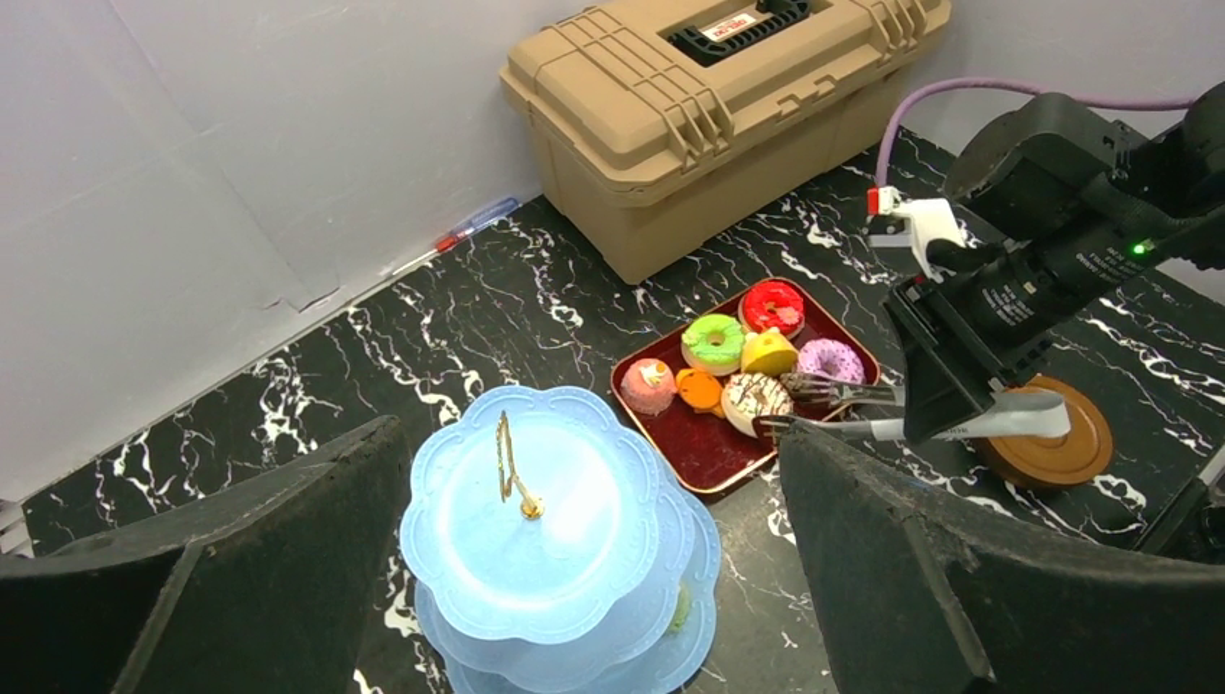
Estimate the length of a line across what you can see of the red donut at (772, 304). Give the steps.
True span ~ 6.7 cm
Edge pixels: (739, 302), (804, 313)
Span in the image = sqrt((804 - 739)**2 + (313 - 302)**2) = 66 px
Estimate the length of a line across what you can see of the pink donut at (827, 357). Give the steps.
True span ~ 6.1 cm
Edge pixels: (801, 352), (863, 365)
Span in the image = sqrt((863 - 801)**2 + (365 - 352)**2) = 63 px
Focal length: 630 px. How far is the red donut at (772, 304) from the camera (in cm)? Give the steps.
Distance = focal length * true span / span in the image = 630 * 6.7 / 66 = 64.0 cm
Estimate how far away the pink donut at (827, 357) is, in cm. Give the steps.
Distance = focal length * true span / span in the image = 630 * 6.1 / 63 = 61.0 cm
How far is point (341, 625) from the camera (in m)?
0.113
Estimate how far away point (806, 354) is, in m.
0.622
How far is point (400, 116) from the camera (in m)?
0.660
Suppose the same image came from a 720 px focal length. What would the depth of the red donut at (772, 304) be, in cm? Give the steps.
Distance = focal length * true span / span in the image = 720 * 6.7 / 66 = 73.1 cm
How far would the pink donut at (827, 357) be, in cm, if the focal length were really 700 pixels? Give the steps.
Distance = focal length * true span / span in the image = 700 * 6.1 / 63 = 67.8 cm
